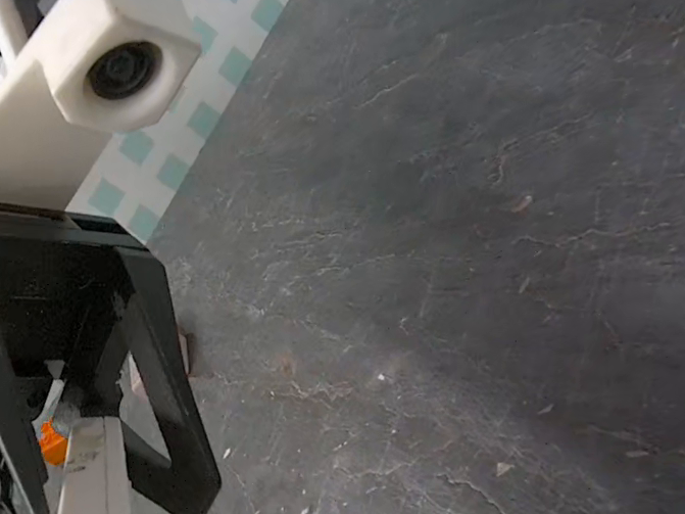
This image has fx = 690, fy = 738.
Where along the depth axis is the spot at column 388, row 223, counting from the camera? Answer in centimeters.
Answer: 39.9 cm
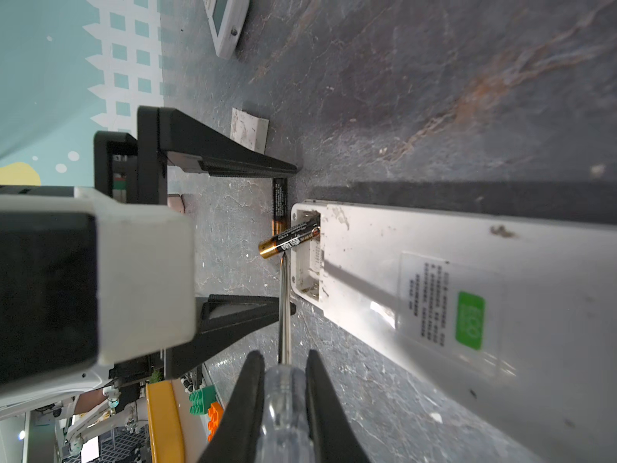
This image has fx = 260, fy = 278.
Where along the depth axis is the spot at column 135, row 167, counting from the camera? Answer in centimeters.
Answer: 12.4 cm
